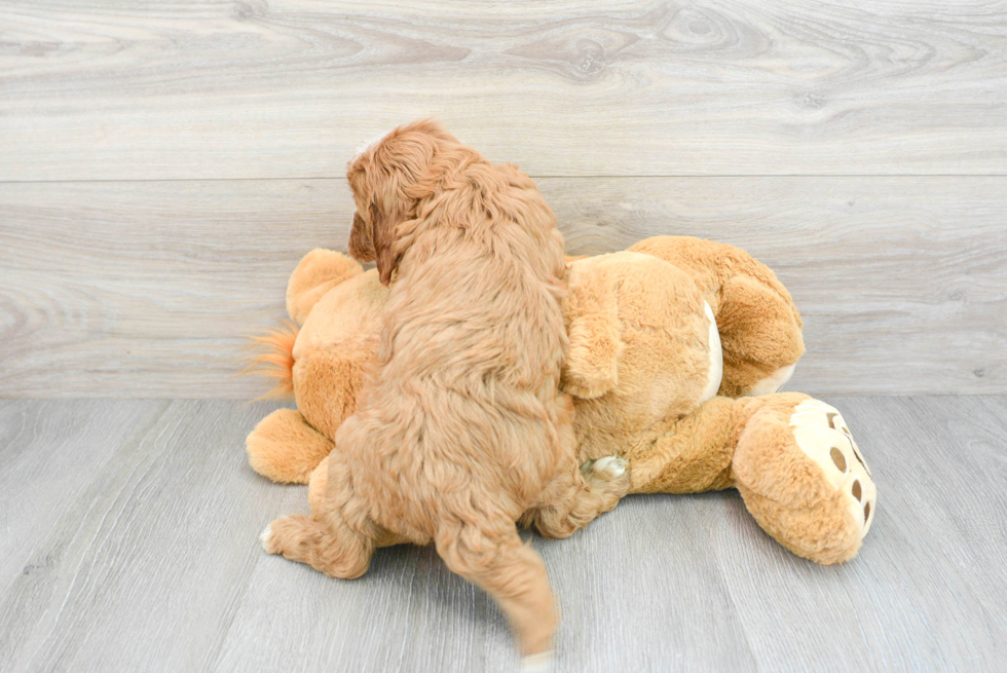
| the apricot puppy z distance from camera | 697 millimeters |
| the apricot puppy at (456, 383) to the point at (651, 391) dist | 195 millimeters |
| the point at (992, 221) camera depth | 967 millimeters |
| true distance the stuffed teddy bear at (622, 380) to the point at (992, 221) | 474 millimeters |
